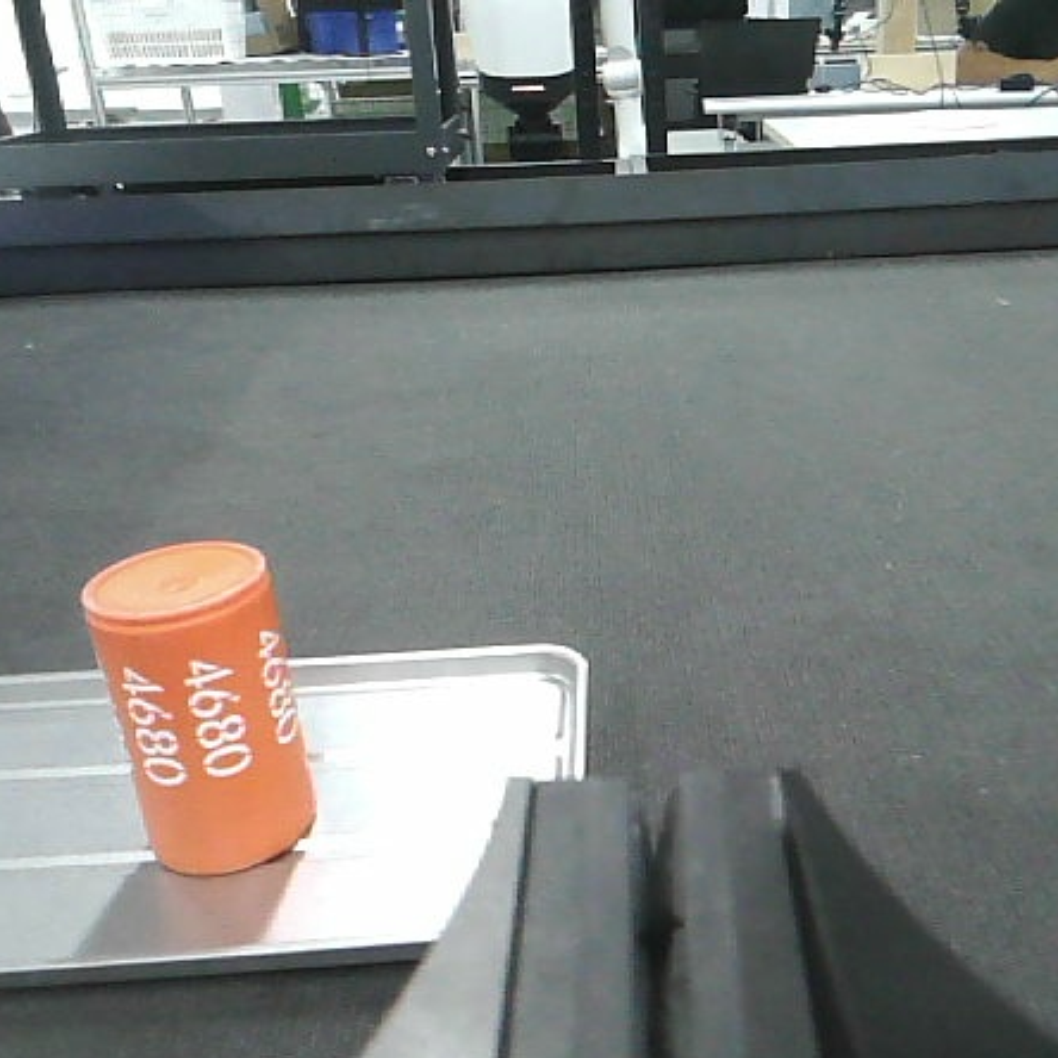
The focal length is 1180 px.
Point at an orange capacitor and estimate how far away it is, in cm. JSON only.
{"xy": [182, 618], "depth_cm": 30.4}
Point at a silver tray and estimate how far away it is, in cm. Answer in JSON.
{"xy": [17, 870], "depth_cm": 33.5}
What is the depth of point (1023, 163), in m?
1.02
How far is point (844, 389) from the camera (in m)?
0.71
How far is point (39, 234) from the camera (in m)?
1.03
